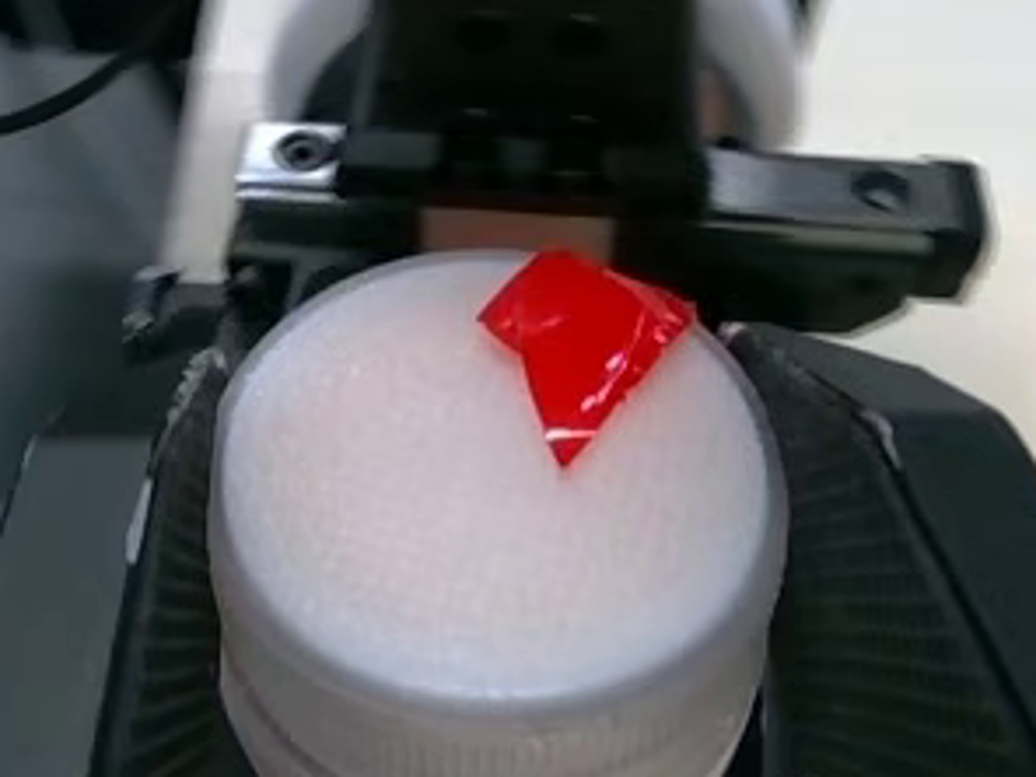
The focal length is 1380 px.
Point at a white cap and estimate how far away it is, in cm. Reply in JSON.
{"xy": [498, 652], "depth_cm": 7.6}
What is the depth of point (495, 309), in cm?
9.2
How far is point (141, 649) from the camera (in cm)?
6.6
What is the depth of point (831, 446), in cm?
8.1
